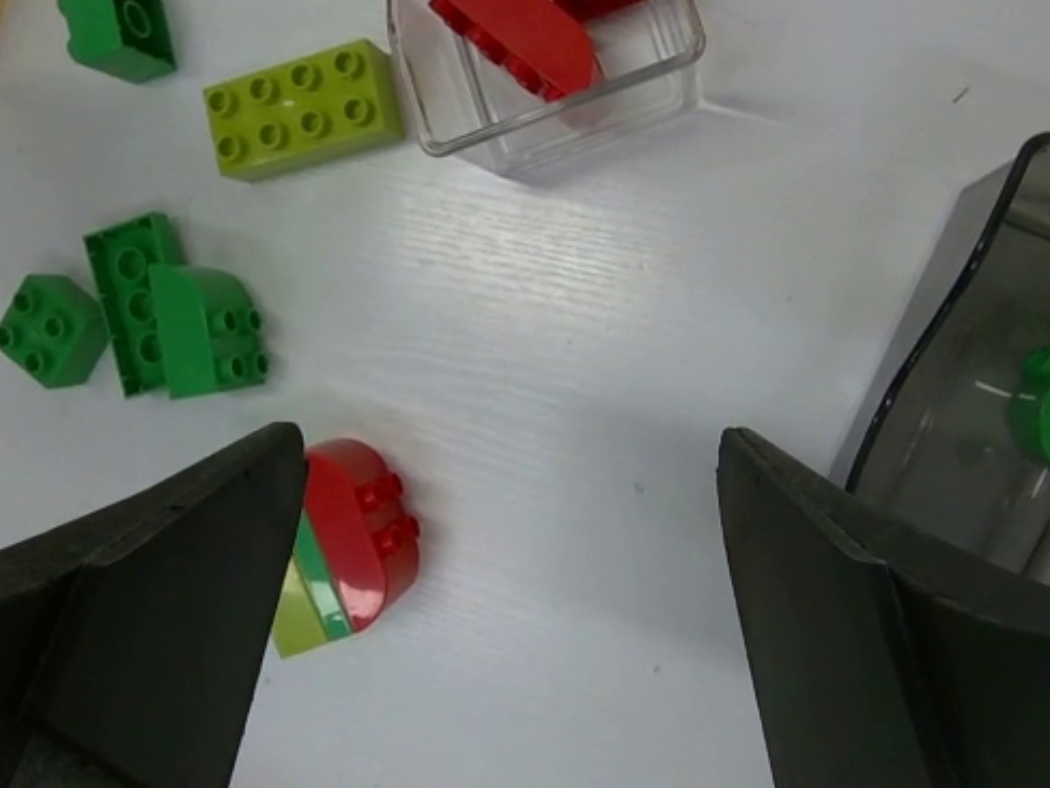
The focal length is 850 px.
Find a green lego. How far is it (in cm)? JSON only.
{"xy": [317, 108], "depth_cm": 28.4}
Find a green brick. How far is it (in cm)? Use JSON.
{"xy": [50, 332], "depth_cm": 30.8}
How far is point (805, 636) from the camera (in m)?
0.10
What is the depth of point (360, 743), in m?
0.31
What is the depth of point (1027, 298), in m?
0.26
